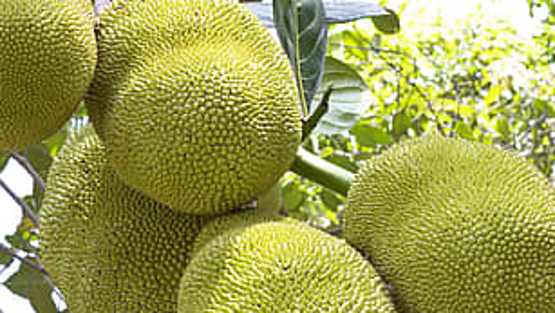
Tell me the distance from the viewpoint to the dark green leaf seen at [328, 9]. Give it in meters. 1.5 meters.
Not the pixel distance, the real one: how far is point [454, 290] from the dark green leaf seen at [328, 9] in meters? 0.4 meters.
Please determine how far apart the jackfruit stem seen at [322, 172] and point [28, 75] are. Give it in meters. 0.3 meters.
